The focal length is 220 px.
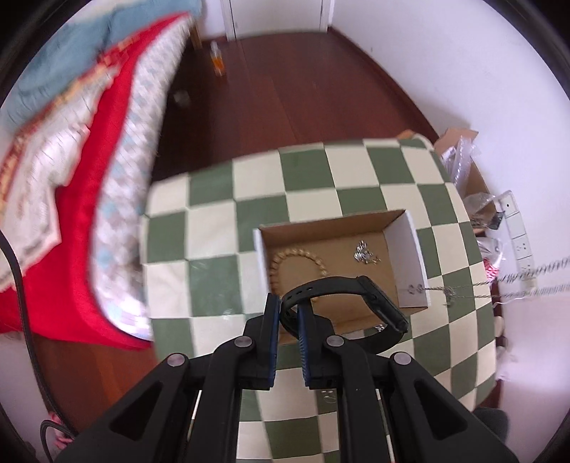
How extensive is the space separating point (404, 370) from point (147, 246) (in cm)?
33.9

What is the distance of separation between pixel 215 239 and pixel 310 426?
0.961 ft

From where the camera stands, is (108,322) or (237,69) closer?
(108,322)

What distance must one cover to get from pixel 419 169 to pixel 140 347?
0.629m

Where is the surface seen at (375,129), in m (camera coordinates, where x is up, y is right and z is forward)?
(0.553, 0.436, 0.908)

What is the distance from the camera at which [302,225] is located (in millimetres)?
228

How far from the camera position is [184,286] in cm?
26.8

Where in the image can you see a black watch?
(359, 299)

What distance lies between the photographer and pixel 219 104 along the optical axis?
3.091ft

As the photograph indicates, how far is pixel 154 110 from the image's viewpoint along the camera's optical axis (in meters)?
0.412

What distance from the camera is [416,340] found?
248 millimetres

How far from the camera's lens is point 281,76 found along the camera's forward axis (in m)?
1.021

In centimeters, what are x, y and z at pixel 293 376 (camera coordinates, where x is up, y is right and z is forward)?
(-17.1, 0.9, 23.8)

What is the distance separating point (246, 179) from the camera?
0.312 meters

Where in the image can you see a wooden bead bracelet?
(285, 260)

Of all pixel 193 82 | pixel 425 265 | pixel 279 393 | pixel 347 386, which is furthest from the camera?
pixel 193 82

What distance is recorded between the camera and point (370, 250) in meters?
0.282

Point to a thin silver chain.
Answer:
(504,278)

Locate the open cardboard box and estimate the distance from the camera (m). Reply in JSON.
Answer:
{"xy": [409, 249], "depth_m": 0.227}

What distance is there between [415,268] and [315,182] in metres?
0.184

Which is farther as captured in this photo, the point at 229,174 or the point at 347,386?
the point at 229,174
